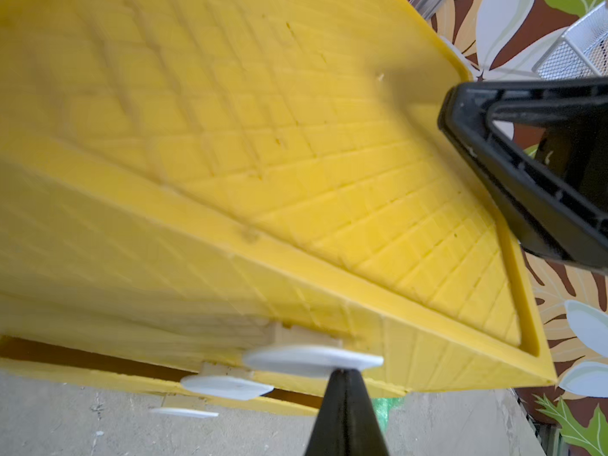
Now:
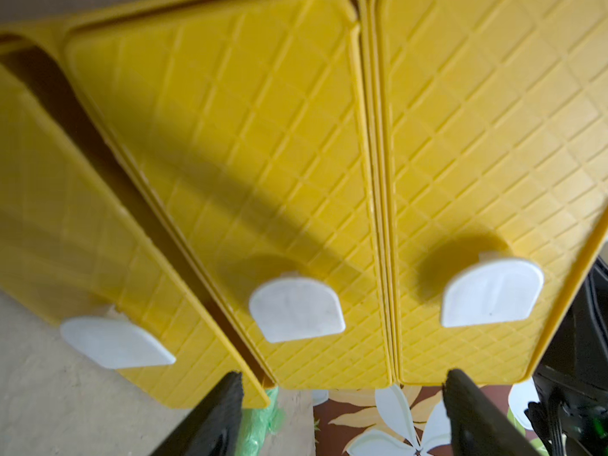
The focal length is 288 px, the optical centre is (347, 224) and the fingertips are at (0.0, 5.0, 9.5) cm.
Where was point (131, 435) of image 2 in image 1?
[262, 434]
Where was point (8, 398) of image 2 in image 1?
[168, 436]
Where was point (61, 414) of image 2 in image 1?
[204, 435]
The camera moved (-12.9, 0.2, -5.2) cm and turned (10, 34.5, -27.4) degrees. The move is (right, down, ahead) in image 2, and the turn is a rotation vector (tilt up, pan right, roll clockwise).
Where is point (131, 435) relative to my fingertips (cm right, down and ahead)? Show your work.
Match in image 1: (262, 434)
Lens distortion: small
Without the rotation = (262, 434) rotated by (-10, -34.5, 27.4) degrees = (-337, 555)
Shift in x = -337 - 131 = -468 px
Pixels from centre = -337 - 347 = -684 px
Depth = (focal length * move right - pixels from centre * move ahead) / shift = (288 * (-12.9) - (-684) * (-5.2)) / (-468) = (-3715.2 - 3556.8) / (-468) = -7272 / (-468) = 15.5 cm
Right of the camera: about -11.7 cm
Down from the camera: about 10.6 cm
Offset = (right, down, depth) - fingertips = (-11.7, 10.6, 15.5) - (0.0, 5.0, 9.5) = (-11.7, 5.6, 6.0) cm
Between the fingers? no
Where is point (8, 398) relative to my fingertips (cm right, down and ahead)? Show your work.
Match in image 1: (168, 436)
Lens distortion: small
Without the rotation = (168, 436) rotated by (-10, -34.5, 27.4) degrees = (-974, 595)
Shift in x = -974 - 8 = -982 px
Pixels from centre = -974 - 347 = -1321 px
Depth = (focal length * move right - pixels from centre * move ahead) / shift = (288 * (-12.9) - (-1321) * (-5.2)) / (-982) = (-3715.2 - 6869.2) / (-982) = -10584.4 / (-982) = 10.8 cm
Right of the camera: about -12.8 cm
Down from the camera: about 6.2 cm
Offset = (right, down, depth) - fingertips = (-12.8, 6.2, 10.8) - (0.0, 5.0, 9.5) = (-12.8, 1.2, 1.3) cm
Between the fingers? no
